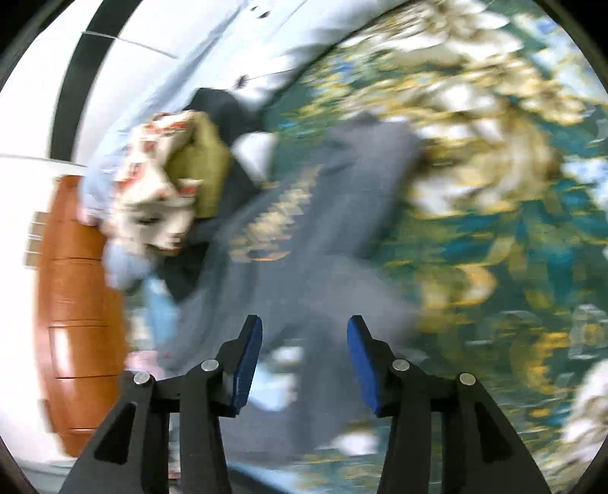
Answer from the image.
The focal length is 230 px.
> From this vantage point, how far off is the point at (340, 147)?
around 202 mm
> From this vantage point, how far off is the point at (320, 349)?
around 229 mm
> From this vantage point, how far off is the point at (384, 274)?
around 195 mm
